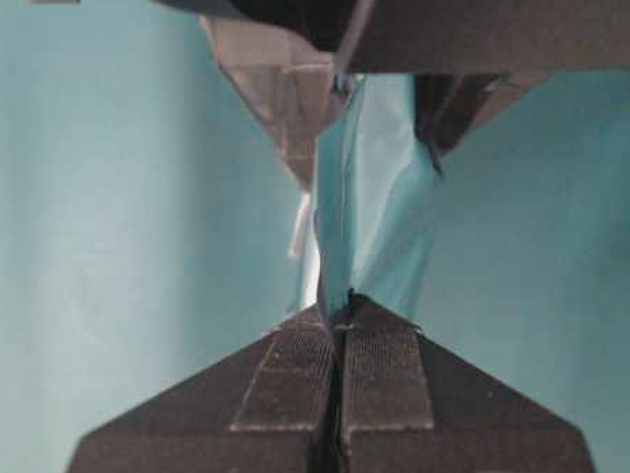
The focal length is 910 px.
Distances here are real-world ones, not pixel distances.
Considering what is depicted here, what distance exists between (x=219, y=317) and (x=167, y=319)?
0.018m

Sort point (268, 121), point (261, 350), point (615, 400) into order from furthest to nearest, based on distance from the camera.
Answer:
point (615, 400) → point (268, 121) → point (261, 350)

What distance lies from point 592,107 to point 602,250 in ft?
0.171

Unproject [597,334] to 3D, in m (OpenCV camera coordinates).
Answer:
(0.102, 0.036, 0.326)

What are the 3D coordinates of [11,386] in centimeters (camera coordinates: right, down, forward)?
(-10.6, 5.3, 32.2)

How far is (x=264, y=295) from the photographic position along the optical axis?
0.312m

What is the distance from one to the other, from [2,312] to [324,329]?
20.8cm

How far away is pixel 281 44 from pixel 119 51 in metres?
0.102

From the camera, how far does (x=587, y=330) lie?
0.325 metres

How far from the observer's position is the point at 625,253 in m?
0.312

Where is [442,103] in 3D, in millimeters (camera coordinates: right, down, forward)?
(29, -30, 209)

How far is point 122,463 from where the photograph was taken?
0.279 feet

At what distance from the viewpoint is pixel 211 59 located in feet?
0.905

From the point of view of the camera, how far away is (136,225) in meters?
0.298

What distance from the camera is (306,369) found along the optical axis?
0.372ft

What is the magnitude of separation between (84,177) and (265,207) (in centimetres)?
5.7

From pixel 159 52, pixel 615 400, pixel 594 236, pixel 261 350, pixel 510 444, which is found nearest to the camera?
pixel 510 444

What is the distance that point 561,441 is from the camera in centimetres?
8.7

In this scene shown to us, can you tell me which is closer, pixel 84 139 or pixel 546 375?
pixel 84 139

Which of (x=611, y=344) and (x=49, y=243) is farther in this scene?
(x=611, y=344)

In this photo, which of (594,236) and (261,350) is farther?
(594,236)

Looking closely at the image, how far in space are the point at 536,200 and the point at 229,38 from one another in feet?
0.494

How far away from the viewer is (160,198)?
0.964 feet
